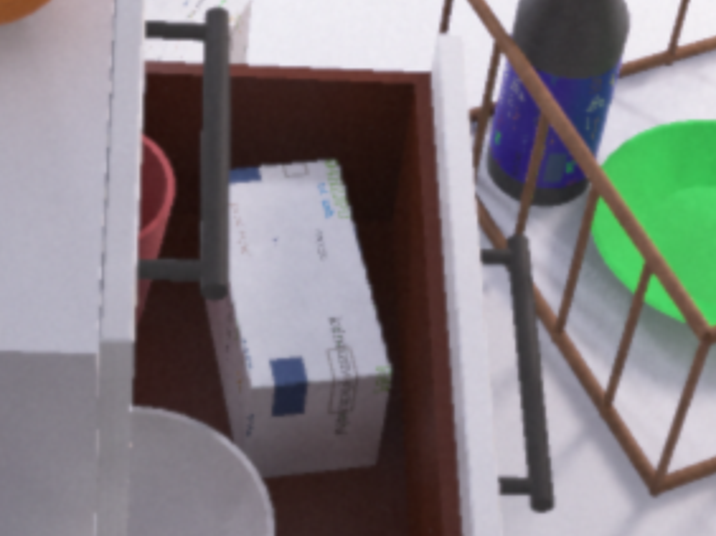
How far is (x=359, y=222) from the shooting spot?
120.3 cm

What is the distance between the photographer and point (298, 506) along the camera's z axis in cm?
109.3

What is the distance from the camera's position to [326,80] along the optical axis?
112.3 centimetres

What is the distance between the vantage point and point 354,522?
1091 mm

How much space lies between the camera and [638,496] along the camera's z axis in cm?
113.1

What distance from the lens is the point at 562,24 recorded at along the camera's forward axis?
1.146 meters

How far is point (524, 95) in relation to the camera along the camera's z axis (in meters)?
1.184

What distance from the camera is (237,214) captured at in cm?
110.3

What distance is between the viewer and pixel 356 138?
1155 millimetres
